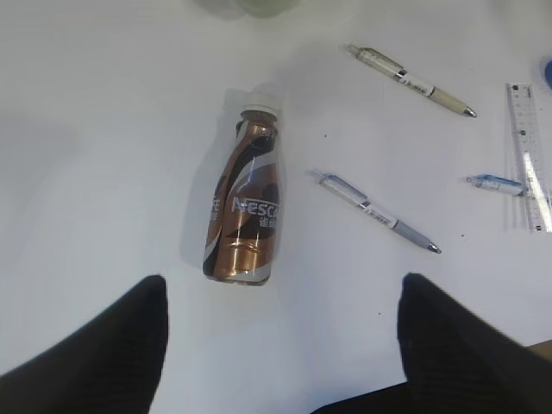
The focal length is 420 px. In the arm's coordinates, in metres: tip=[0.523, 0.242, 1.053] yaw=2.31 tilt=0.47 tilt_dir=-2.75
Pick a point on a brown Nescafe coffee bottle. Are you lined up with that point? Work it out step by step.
Brown Nescafe coffee bottle: at (246, 200)
Spot straight below the gripper: (234, 250)
Error right in the image ≈ 0.009 m
Error up in the image ≈ 0.039 m
Image right, in the arm's axes = (cos(yaw), sin(yaw)) = (cos(2.31), sin(2.31)) = (-0.674, 0.739)
Image up, in the arm's axes = (-sin(yaw), cos(yaw)) = (-0.739, -0.674)
Move = error right × image right + error up × image up = 0.009 × (-0.674, 0.739) + 0.039 × (-0.739, -0.674) = (-0.035, -0.020) m
New position = tip + move = (0.523, 0.242) + (-0.035, -0.020) = (0.488, 0.222) m
Length of the move = √((-0.035)² + (-0.020)²) = 0.040 m
Lined up (within 0.02 m)? 0.040 ≥ 0.02, so no
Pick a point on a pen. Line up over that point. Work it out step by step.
Pen: at (366, 55)
Spot straight below the gripper: (234, 250)
Error right in the image ≈ 0.129 m
Error up in the image ≈ 0.188 m
Image right, in the arm's axes = (cos(yaw), sin(yaw)) = (cos(2.31), sin(2.31)) = (-0.674, 0.739)
Image up, in the arm's axes = (-sin(yaw), cos(yaw)) = (-0.739, -0.674)
Move = error right × image right + error up × image up = 0.129 × (-0.674, 0.739) + 0.188 × (-0.739, -0.674) = (-0.226, -0.031) m
New position = tip + move = (0.523, 0.242) + (-0.226, -0.031) = (0.297, 0.211) m
Length of the move = √((-0.226)² + (-0.031)²) = 0.228 m
Lined up before moving (within 0.02 m)? 0.228 ≥ 0.02, so no
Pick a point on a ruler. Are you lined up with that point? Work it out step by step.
Ruler: at (528, 148)
Spot straight below the gripper: (234, 250)
Error right in the image ≈ 0.305 m
Error up in the image ≈ 0.103 m
Image right, in the arm's axes = (cos(yaw), sin(yaw)) = (cos(2.31), sin(2.31)) = (-0.674, 0.739)
Image up, in the arm's axes = (-sin(yaw), cos(yaw)) = (-0.739, -0.674)
Move = error right × image right + error up × image up = 0.305 × (-0.674, 0.739) + 0.103 × (-0.739, -0.674) = (-0.282, 0.156) m
New position = tip + move = (0.523, 0.242) + (-0.282, 0.156) = (0.241, 0.398) m
Length of the move = √((-0.282)² + 0.156²) = 0.322 m
Lined up (within 0.02 m)? 0.322 ≥ 0.02, so no
